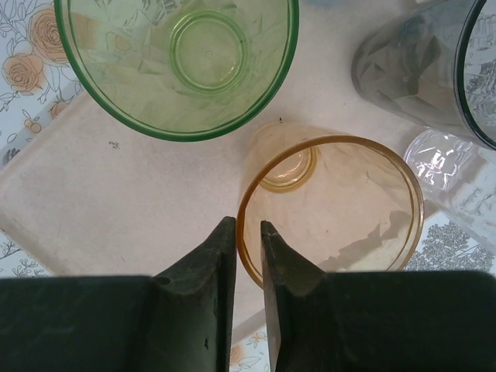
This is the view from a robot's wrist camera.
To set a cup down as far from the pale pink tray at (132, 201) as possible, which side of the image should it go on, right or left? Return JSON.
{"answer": "right"}

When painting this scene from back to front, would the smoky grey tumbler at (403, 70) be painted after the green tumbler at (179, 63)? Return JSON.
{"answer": "yes"}

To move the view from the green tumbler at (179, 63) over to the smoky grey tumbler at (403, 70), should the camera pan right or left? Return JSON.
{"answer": "right"}

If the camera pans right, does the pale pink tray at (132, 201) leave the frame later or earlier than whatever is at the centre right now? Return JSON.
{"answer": "earlier"}

